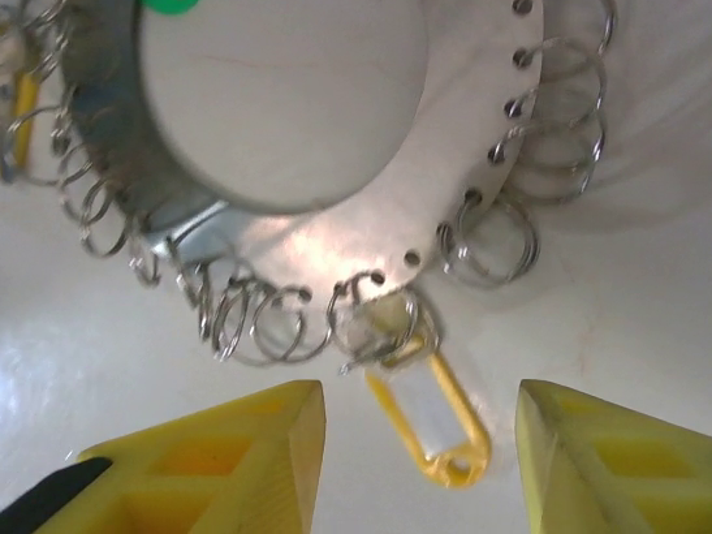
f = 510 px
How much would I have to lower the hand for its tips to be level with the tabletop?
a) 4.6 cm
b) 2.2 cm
a)
